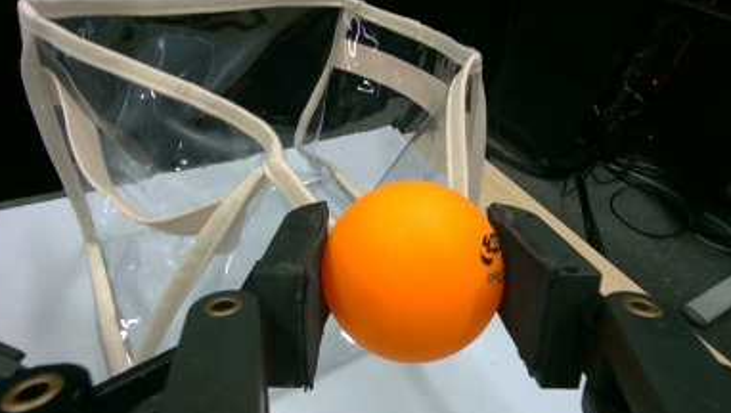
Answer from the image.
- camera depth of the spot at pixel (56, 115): 26.1 centimeters.
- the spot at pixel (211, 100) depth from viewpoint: 21.6 centimeters.
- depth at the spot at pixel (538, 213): 49.1 centimeters.
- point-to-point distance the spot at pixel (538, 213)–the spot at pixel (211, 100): 40.1 centimeters.
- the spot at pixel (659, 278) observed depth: 126.3 centimeters.
